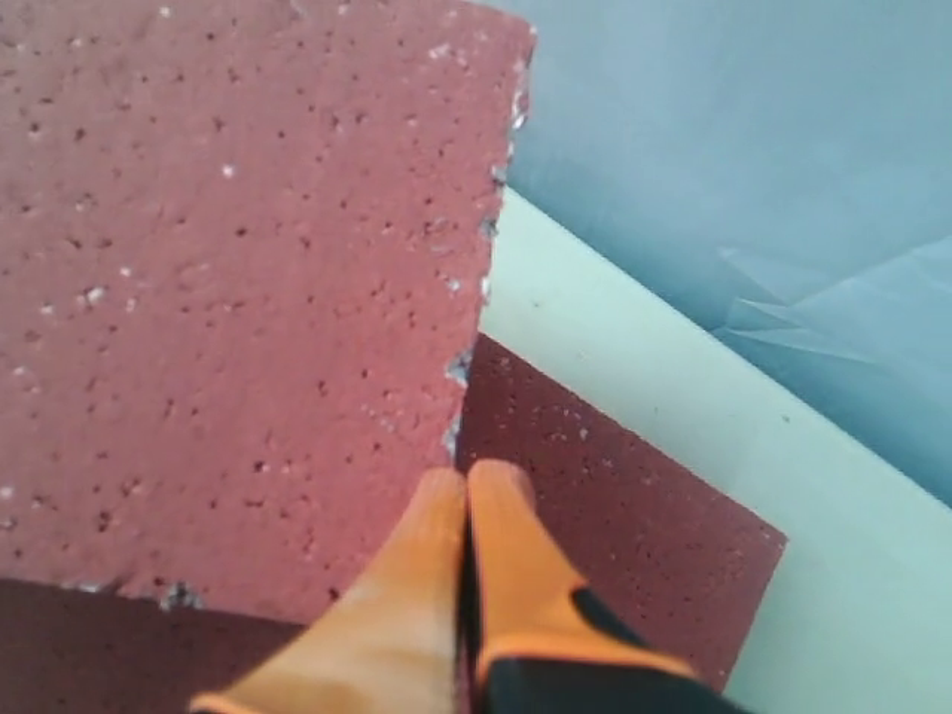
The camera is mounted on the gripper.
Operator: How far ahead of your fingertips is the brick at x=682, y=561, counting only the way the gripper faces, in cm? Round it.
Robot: 11
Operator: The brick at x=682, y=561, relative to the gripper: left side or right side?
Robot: right
